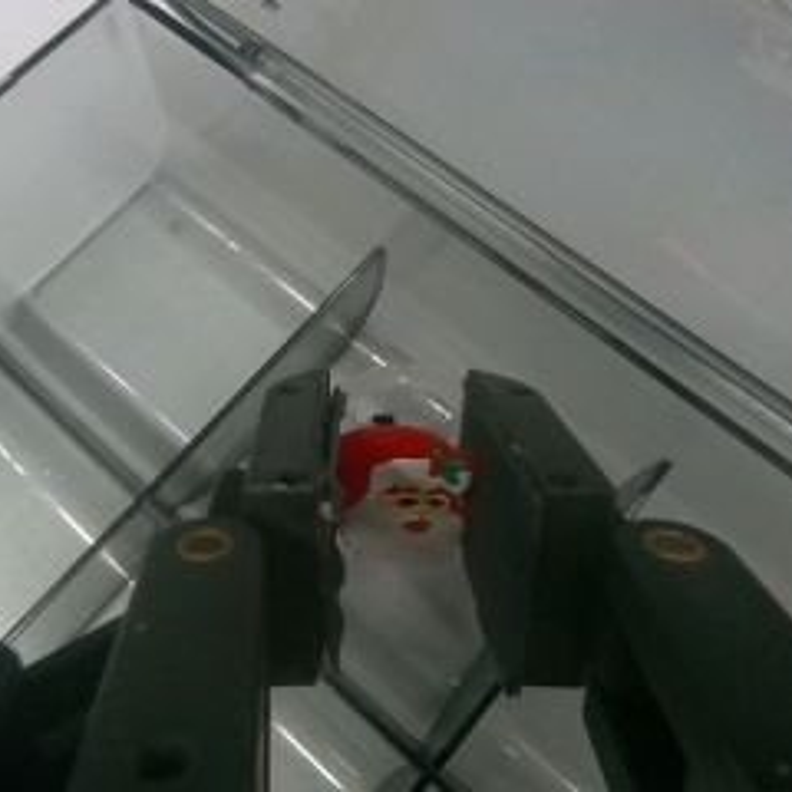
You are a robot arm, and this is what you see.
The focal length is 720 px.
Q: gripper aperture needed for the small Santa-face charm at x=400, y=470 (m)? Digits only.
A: 0.013
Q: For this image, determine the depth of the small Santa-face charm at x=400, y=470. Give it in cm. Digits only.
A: 7.8
